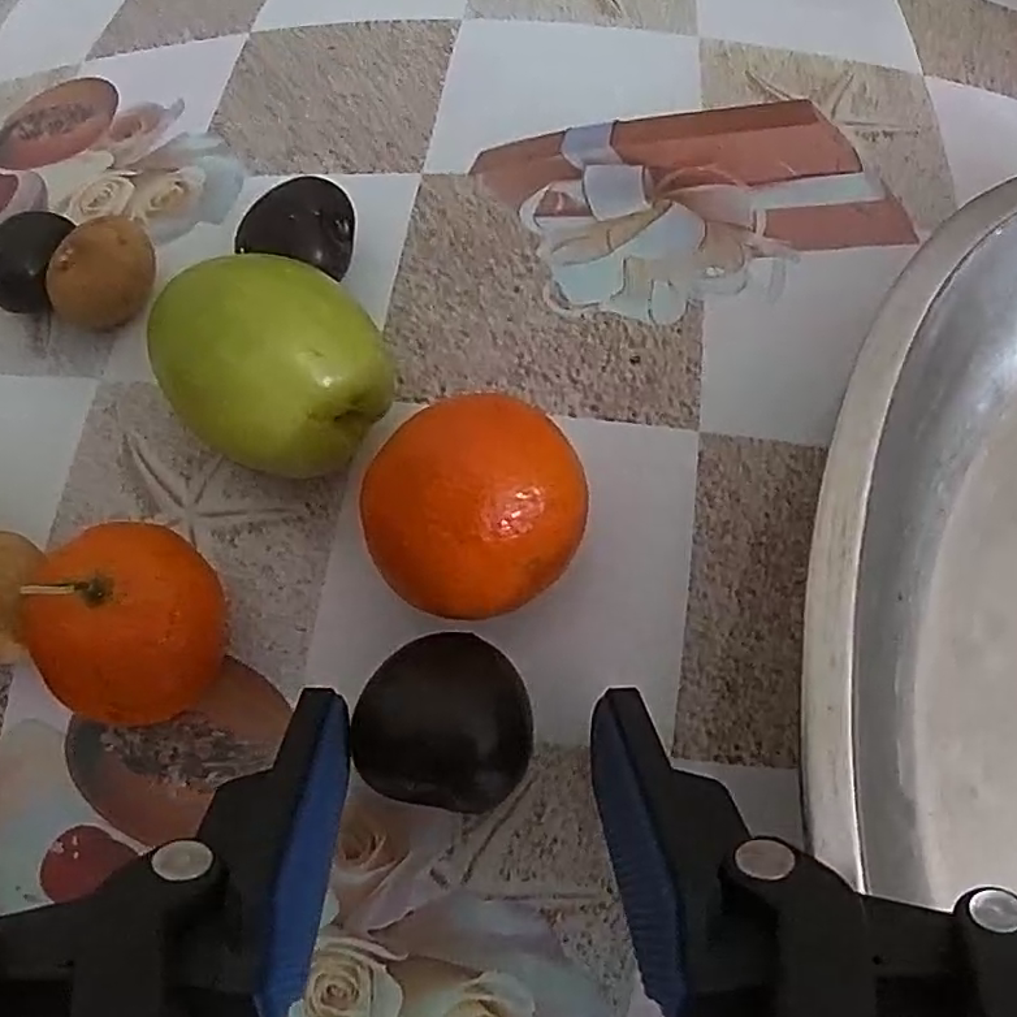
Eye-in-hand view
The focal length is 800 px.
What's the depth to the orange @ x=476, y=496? 117 mm
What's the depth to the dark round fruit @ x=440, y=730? 114 mm
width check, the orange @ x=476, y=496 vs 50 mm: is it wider nope
